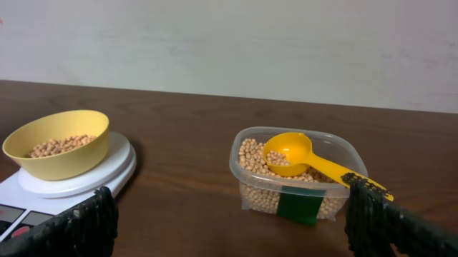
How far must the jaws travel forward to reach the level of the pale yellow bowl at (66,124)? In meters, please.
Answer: Roughly 0.240 meters.
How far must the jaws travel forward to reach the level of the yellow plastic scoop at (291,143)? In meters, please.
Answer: Roughly 0.214 meters.
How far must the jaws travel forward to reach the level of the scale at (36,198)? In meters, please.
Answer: Roughly 0.145 meters.
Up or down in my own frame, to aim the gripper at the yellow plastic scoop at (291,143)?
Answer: Down.
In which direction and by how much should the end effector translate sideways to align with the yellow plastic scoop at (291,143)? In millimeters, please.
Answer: Right: 89 millimeters.
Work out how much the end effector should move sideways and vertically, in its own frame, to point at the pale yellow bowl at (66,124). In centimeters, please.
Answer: Left: 24.1 centimeters, then down: 6.8 centimeters.
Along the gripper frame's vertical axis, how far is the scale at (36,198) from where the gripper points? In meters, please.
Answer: Down: 0.125 meters.
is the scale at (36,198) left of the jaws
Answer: Yes.
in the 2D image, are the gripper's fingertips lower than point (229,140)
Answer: Yes.
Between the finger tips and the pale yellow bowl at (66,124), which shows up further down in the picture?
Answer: The finger tips.
